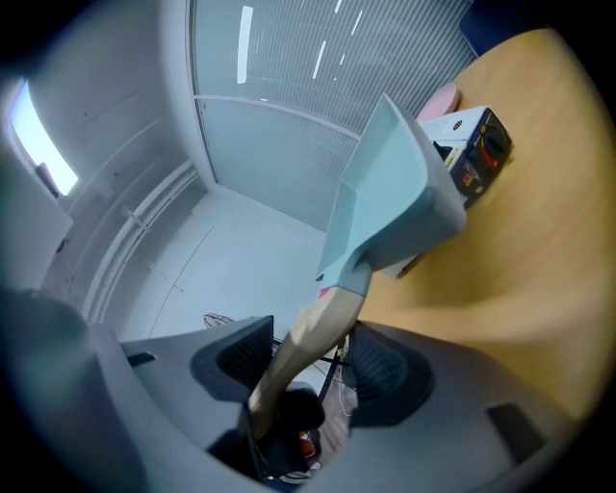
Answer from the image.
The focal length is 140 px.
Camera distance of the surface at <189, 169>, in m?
1.46 meters, roughly.
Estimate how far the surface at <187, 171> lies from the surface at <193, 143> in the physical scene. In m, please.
About 0.47 meters, straight-line.
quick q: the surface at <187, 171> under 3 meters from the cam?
Yes
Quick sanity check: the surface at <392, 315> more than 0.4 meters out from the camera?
No
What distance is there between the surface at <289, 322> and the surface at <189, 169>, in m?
Just about 2.23 meters.
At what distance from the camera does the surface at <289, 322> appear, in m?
Roughly 1.35 meters from the viewpoint.
